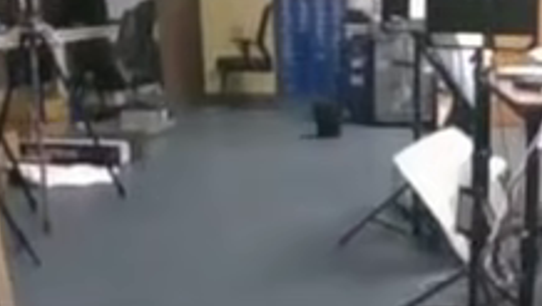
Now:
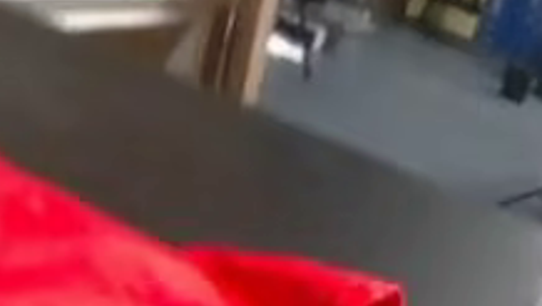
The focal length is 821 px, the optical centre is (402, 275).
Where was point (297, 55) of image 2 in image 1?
[106, 178]
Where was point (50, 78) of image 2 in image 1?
out of view
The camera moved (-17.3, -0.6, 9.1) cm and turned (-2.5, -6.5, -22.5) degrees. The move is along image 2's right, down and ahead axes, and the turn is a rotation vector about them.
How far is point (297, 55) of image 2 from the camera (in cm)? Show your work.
In image 1: (106, 178)
Lens distortion: small
With the camera's turn undone = (106, 178) rotated by (2.5, 6.5, 22.5) degrees = (268, 60)
Disparity in x = 268 − 297 = -29 px
Pixels from centre = 268 − 402 = -134 px
Depth = (focal length × move right − pixels from centre × move ahead) / disparity = (821 × (-17.3) − (-134) × 9.1) / (-29) = (-14203.3 − (-1219.4)) / (-29) = -12983.9 / (-29) = 447.7 cm
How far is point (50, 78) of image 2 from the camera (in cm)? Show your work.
In image 1: out of view, so can't triangulate
Depth by eye ≈ 51.1 cm
